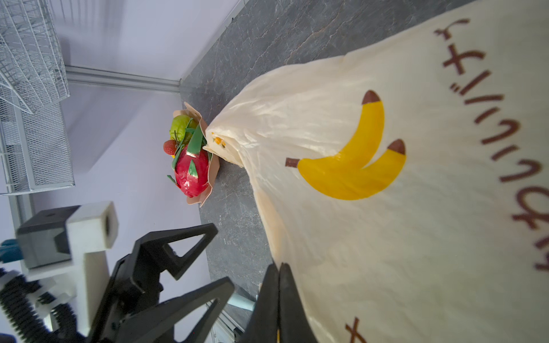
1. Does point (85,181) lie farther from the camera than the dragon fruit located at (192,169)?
yes
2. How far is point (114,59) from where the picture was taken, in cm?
approximately 51.3cm
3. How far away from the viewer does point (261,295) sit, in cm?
approximately 7.2cm
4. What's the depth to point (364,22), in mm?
approximately 217mm
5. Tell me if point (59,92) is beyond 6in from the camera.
yes
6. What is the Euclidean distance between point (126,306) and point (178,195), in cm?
approximately 56.7cm
